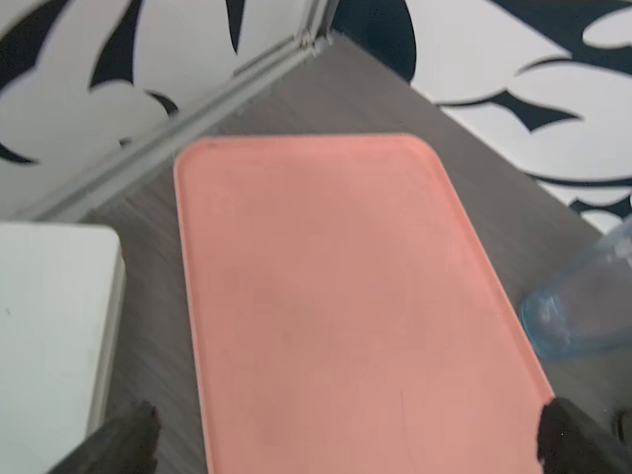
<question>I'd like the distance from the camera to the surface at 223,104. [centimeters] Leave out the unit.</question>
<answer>43.8</answer>
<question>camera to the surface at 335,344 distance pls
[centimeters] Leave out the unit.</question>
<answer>31.7</answer>
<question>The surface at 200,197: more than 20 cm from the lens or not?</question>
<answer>yes</answer>
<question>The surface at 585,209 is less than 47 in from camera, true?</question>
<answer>yes</answer>
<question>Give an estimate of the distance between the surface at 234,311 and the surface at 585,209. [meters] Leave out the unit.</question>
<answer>0.471</answer>
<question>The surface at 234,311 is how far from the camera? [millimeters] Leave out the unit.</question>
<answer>306</answer>
